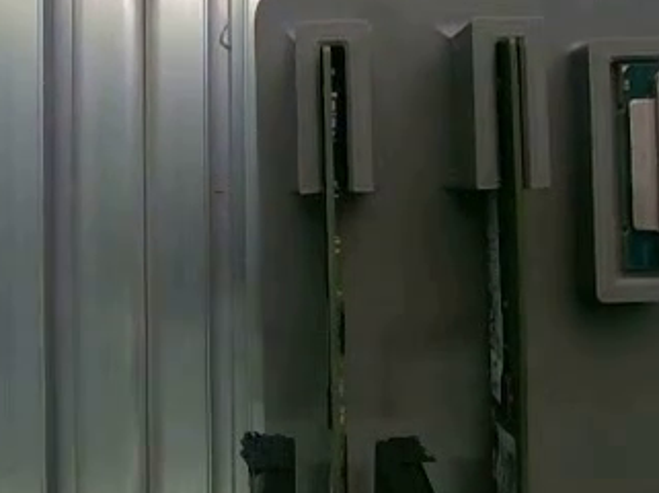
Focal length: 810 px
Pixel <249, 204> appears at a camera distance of 19cm.
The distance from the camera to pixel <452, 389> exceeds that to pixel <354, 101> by 3cm.
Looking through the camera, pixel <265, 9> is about 18cm away.
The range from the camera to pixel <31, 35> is 19cm.
